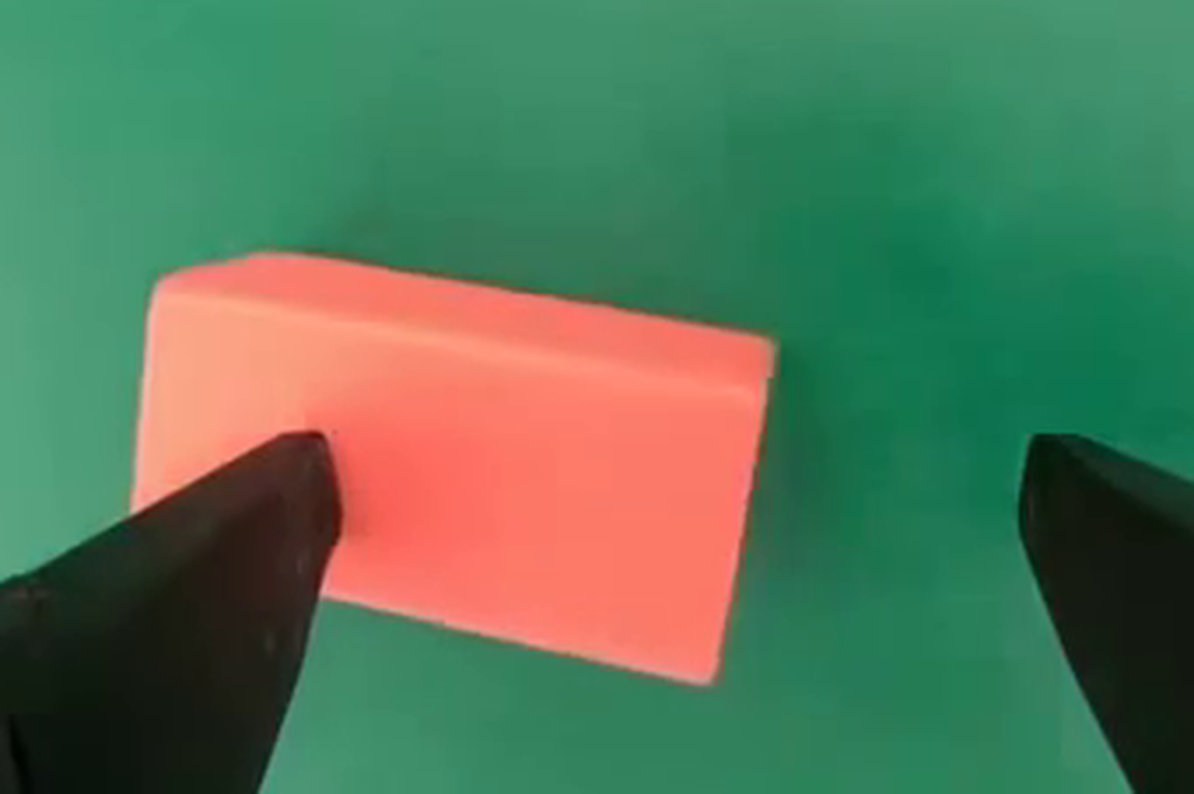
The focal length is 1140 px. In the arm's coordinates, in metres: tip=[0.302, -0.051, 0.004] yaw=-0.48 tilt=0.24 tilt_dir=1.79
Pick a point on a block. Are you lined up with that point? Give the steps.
Block: pixel (537, 421)
Spot straight below the gripper: (670, 479)
Error right in the picture ≈ -0.012 m
Error up in the picture ≈ 0.007 m
Picture right, in the arm's axes = (cos(yaw), sin(yaw)) = (cos(-0.48), sin(-0.48)) = (0.887, -0.462)
Picture up, in the arm's axes = (-sin(yaw), cos(yaw)) = (0.462, 0.887)
Move = error right * picture right + error up * picture up = -0.012 * (0.887, -0.462) + 0.007 * (0.462, 0.887) = (-0.007, 0.012) m
Goal = tip + move = (0.302, -0.051) + (-0.007, 0.012) = (0.295, -0.039) m
Length of the move = sqrt((-0.007)^2 + 0.012^2) = 0.014 m
Lined up (within 0.02 m)? 0.014 < 0.02, so yes
